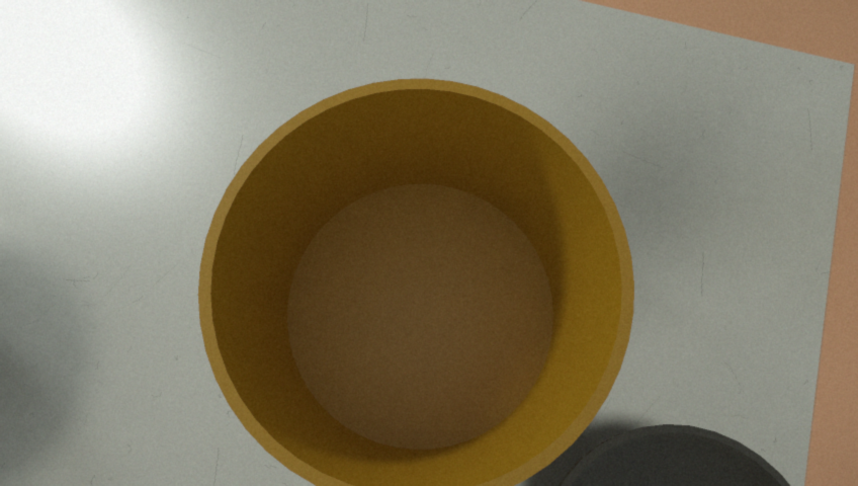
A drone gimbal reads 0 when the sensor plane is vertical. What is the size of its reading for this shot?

76 degrees

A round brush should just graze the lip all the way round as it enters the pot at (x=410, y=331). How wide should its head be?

13.9 cm

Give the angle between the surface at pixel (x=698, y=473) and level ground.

45 degrees

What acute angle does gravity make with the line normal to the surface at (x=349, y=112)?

86 degrees

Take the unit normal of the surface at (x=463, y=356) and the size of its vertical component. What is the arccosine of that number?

0 degrees

